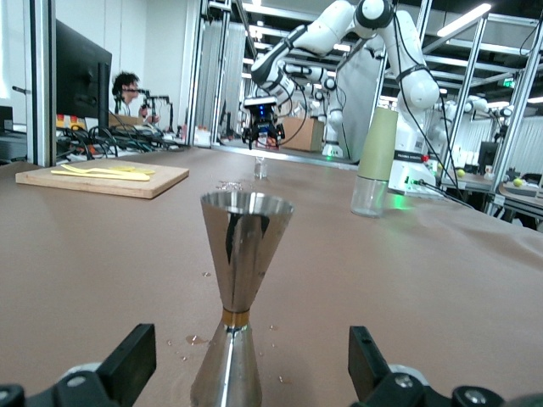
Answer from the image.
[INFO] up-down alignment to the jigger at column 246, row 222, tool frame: up 5.7 cm
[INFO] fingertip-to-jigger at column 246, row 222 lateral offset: left 0.2 cm
